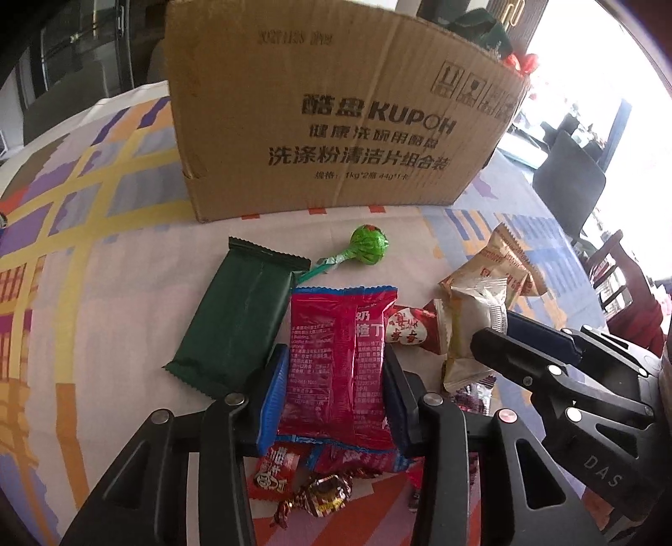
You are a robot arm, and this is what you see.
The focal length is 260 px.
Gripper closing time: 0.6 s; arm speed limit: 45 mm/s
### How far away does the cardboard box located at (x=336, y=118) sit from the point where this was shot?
Approx. 11.8 centimetres.

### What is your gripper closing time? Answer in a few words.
0.6 s

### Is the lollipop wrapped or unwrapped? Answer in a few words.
It is still wrapped.

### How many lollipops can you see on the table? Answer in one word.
One

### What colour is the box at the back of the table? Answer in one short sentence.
The box is brown.

